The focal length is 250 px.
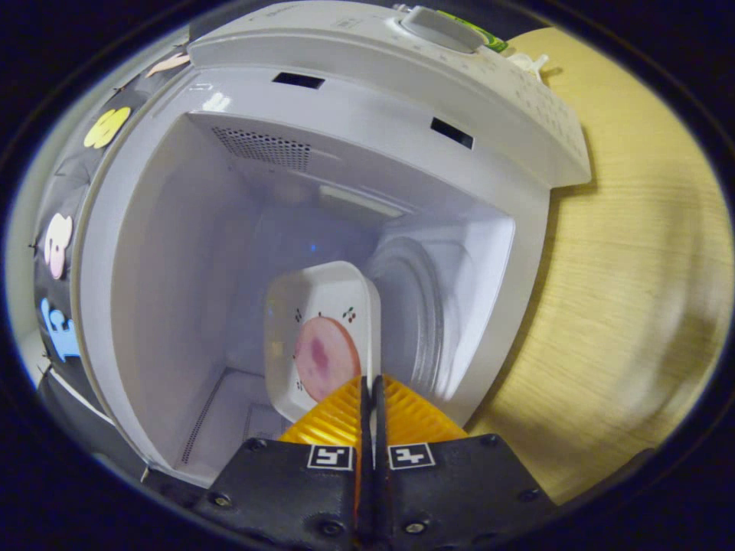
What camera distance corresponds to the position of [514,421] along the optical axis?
10.5 cm

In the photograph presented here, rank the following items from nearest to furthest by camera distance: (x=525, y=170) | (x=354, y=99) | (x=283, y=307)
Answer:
(x=354, y=99), (x=525, y=170), (x=283, y=307)

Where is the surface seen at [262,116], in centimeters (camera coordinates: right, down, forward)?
(-4.5, -7.8, 7.7)

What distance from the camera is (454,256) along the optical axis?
0.153 metres

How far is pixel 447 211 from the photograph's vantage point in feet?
0.459

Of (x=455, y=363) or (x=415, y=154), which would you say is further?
(x=455, y=363)

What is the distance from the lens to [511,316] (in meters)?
0.117

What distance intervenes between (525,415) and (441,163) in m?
0.164

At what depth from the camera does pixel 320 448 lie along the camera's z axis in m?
0.060

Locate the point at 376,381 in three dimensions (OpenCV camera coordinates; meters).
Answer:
(0.005, 0.069, 0.129)

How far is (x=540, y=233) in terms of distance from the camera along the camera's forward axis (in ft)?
0.375

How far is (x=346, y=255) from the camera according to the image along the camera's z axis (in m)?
0.333

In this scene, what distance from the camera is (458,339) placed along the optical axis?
0.425 feet

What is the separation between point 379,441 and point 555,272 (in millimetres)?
142

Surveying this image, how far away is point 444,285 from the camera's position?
15.6cm

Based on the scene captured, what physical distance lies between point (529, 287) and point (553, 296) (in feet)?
0.076

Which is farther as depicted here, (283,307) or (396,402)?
(283,307)

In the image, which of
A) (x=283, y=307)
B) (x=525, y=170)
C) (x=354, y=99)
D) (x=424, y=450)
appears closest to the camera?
(x=424, y=450)

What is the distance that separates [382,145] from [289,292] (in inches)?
7.14

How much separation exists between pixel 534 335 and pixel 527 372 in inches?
1.04

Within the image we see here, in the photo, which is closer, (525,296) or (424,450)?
(424,450)

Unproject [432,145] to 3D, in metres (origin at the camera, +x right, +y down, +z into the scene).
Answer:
(0.030, -0.068, 0.094)

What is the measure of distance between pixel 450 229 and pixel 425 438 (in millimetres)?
144
